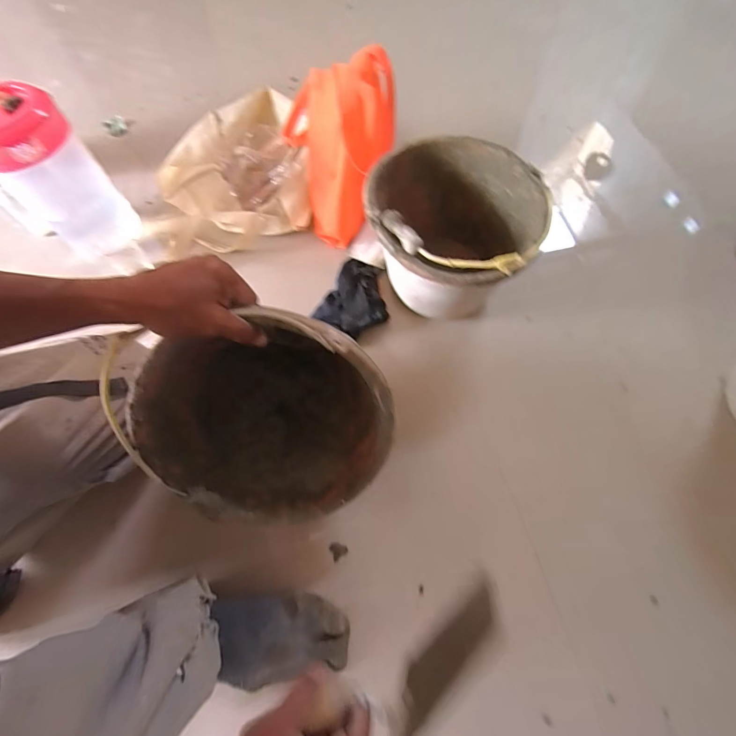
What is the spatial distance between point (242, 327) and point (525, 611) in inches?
20.61

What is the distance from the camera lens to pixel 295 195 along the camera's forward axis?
2.522 feet

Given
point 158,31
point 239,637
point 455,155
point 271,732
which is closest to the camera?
point 271,732

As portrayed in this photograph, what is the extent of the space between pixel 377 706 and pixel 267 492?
0.258 m

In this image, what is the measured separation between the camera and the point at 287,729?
30.0cm

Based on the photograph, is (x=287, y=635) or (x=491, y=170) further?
(x=491, y=170)

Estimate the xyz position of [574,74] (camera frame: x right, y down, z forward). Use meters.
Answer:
(0.897, -1.275, 1.617)

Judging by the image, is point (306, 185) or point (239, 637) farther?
point (306, 185)

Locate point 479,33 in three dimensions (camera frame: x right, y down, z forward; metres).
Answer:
(0.384, -1.150, 1.281)

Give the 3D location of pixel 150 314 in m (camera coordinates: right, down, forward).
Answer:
(-0.184, -0.045, 0.316)

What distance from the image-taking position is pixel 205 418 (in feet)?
1.621

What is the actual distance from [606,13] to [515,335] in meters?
1.569

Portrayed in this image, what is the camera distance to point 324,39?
121.3 cm

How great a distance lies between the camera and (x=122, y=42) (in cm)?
118.5

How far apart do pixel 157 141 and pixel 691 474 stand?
133.0cm

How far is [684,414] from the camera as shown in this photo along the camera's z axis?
0.587 m

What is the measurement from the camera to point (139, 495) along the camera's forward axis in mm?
595

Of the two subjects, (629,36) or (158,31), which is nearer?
(158,31)

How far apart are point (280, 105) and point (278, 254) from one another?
1.184 ft

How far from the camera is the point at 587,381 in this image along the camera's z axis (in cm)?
62.5

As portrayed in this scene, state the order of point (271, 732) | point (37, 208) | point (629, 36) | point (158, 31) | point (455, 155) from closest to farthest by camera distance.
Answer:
point (271, 732) → point (455, 155) → point (37, 208) → point (158, 31) → point (629, 36)

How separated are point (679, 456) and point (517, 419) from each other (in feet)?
0.767

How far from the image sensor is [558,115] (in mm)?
1827
